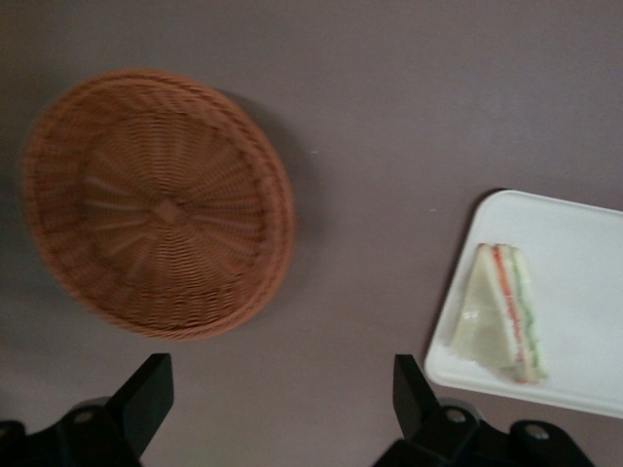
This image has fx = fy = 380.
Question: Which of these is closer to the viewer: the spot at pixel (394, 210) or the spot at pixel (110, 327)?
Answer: the spot at pixel (394, 210)

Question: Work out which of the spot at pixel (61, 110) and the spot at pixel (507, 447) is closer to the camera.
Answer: the spot at pixel (507, 447)

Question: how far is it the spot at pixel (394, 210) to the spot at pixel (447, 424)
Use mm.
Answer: about 349 mm

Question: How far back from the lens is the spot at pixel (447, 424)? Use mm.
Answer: about 100 mm

